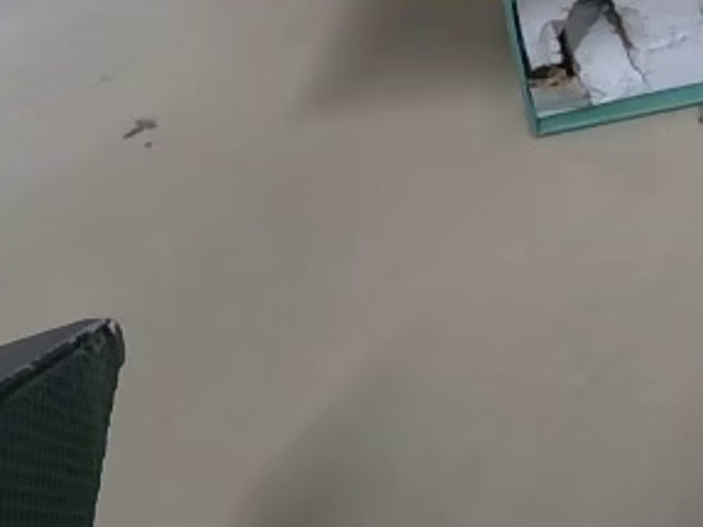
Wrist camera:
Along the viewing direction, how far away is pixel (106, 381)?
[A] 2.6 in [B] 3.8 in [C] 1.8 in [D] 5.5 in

B

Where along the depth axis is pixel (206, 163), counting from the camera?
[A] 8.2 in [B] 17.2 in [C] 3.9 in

A

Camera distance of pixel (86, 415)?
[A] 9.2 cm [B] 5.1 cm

A

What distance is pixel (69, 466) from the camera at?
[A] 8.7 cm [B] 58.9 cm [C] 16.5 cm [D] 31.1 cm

A

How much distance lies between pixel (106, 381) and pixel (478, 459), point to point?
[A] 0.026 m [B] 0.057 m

B

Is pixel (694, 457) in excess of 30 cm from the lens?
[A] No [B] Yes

A

